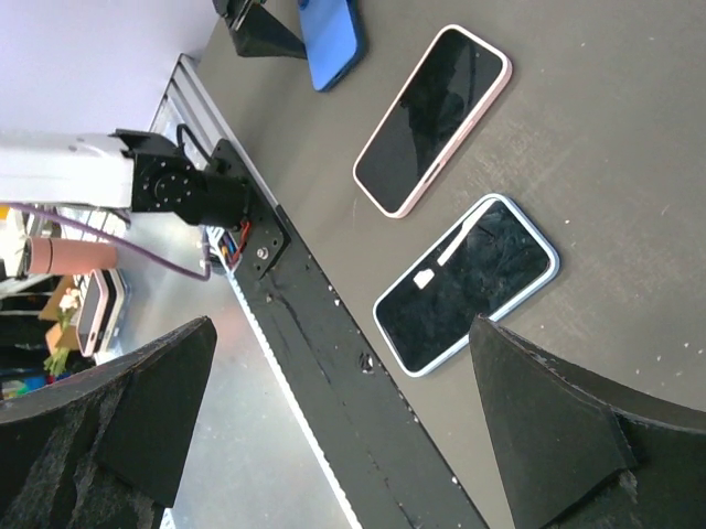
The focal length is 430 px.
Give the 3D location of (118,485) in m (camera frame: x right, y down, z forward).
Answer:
(-0.048, 0.045, 0.088)

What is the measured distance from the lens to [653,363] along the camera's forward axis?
253mm

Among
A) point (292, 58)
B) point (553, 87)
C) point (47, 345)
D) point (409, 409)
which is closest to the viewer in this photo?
point (553, 87)

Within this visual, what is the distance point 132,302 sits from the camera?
2.459 ft

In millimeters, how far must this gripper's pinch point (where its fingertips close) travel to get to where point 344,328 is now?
271

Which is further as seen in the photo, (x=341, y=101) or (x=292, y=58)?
(x=292, y=58)

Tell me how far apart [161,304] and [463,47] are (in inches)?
22.25

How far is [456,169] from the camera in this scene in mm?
344

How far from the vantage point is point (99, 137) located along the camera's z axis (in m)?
0.40

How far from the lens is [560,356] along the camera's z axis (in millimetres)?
287

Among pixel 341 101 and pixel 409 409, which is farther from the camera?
pixel 341 101

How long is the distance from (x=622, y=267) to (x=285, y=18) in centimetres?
44.4

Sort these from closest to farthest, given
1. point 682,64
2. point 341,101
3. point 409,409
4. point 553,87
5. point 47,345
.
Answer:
point 682,64 → point 553,87 → point 409,409 → point 341,101 → point 47,345

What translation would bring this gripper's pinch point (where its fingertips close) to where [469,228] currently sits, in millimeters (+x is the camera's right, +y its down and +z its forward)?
(91, -50, 174)

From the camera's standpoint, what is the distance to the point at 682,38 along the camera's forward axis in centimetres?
24.9

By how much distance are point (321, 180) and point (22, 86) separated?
1.586ft

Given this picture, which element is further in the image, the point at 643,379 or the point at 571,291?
the point at 571,291

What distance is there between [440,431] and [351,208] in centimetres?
21.5

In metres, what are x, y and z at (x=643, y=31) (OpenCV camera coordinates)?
(0.178, -0.145, 0.261)

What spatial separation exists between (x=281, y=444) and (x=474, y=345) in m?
0.38

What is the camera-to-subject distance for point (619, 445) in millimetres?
69

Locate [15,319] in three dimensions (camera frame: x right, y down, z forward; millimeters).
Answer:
(-2047, 309, 2595)

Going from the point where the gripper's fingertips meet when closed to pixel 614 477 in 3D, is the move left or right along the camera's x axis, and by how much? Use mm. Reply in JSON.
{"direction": "right", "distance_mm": 47}

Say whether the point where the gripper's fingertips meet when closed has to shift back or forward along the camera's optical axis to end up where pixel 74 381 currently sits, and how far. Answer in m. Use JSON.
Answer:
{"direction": "back", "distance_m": 0.060}

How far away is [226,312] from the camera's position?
21.76 inches

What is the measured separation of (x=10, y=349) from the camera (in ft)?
8.91

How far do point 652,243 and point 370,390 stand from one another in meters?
0.25
